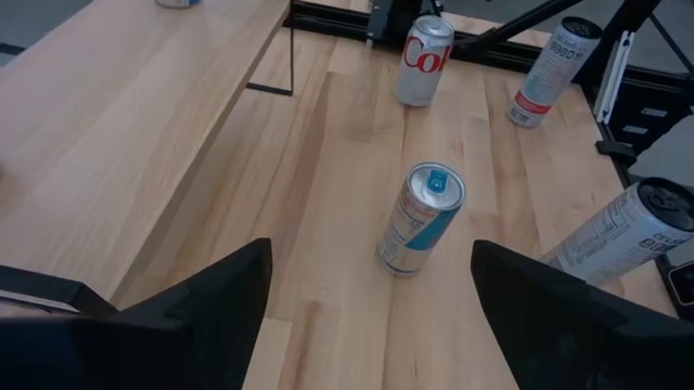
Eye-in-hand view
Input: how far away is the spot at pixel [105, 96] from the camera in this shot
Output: about 295 millimetres
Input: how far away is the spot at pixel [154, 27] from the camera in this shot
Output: about 364 millimetres
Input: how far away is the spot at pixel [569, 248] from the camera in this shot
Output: about 360 millimetres
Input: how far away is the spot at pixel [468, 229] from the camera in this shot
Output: about 439 millimetres
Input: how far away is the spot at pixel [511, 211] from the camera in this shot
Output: about 464 millimetres
